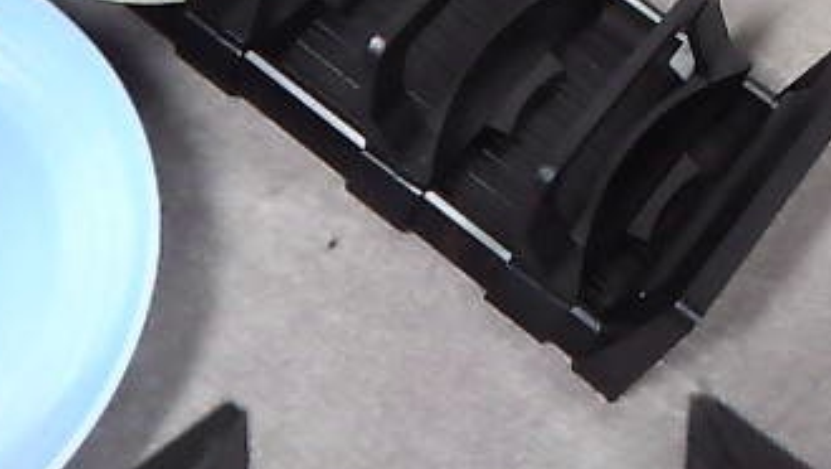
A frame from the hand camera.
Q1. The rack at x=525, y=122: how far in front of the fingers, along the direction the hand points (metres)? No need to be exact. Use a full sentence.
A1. Along the gripper's pointing direction, the rack at x=525, y=122 lies ahead of the fingertips by 0.24 m.

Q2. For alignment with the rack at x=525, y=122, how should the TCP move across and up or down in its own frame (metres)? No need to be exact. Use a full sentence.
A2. The sideways and vertical offset from the gripper's axis to the rack at x=525, y=122 is 0.02 m right and 0.05 m down.

